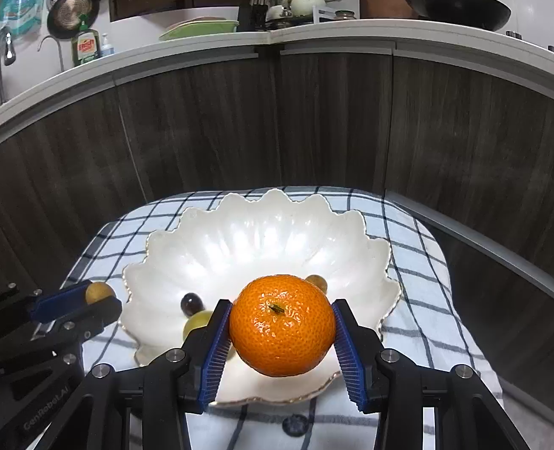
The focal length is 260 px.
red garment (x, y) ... Not in the image.
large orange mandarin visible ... Yes.
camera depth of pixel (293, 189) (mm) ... 495
